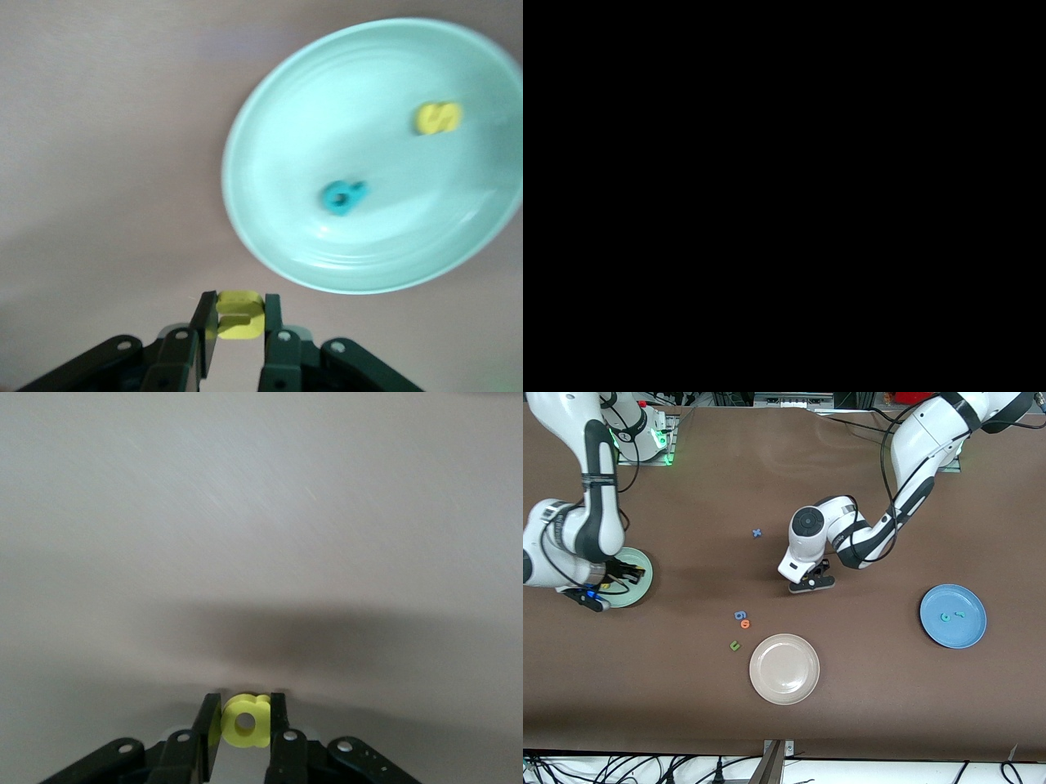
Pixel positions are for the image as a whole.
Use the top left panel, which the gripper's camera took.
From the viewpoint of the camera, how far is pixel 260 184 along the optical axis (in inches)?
9.20

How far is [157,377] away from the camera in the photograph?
0.292 feet

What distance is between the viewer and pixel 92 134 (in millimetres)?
229

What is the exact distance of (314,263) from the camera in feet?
0.860

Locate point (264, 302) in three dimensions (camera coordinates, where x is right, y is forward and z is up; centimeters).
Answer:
(0.1, 14.6, -4.9)

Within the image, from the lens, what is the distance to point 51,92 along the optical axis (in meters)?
0.215

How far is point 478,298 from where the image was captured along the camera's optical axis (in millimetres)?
290

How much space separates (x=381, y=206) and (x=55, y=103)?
24.7cm

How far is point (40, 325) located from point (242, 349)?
223 millimetres

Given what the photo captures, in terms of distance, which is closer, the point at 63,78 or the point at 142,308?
the point at 63,78

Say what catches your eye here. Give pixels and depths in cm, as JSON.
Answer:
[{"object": "green plate", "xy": [270, 148], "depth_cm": 22.2}]

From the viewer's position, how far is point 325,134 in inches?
8.51

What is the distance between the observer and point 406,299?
296mm

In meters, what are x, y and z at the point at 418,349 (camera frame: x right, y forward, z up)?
(0.164, 0.332, -0.162)

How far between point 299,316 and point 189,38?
0.859 ft

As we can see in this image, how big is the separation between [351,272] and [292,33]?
0.187 metres

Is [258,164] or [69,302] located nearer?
[258,164]

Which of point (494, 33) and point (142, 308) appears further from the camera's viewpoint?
point (142, 308)
